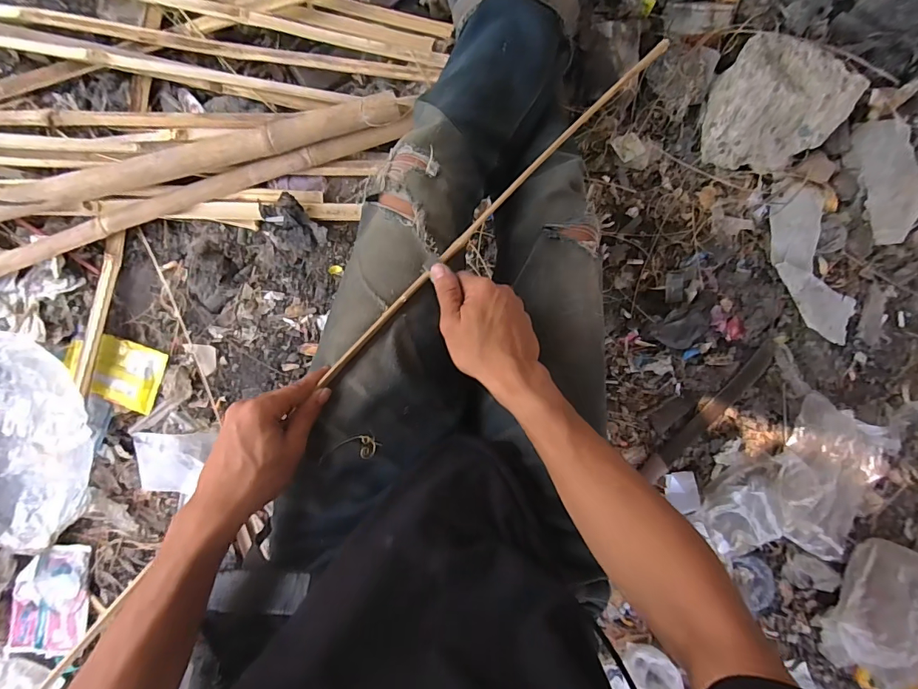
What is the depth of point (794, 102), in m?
0.71
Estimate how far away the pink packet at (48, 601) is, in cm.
68.5
